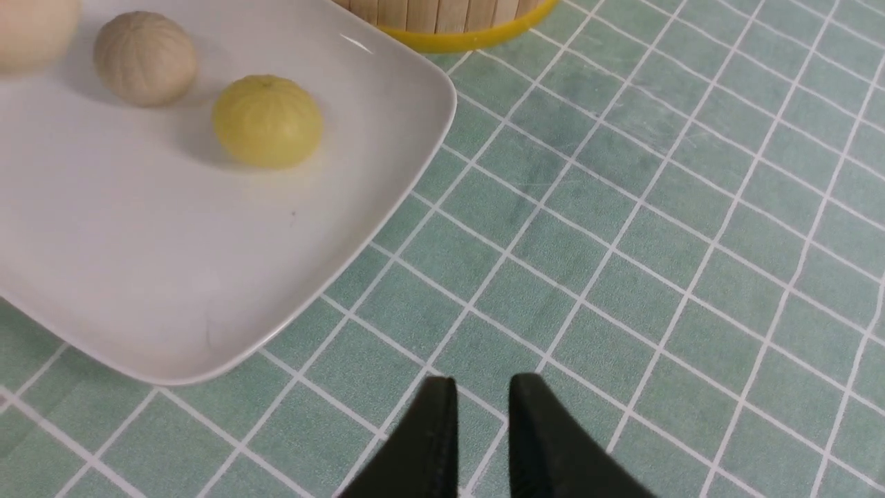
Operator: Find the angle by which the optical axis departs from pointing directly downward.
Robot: 29°.
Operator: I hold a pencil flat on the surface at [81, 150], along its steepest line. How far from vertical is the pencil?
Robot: 89°.
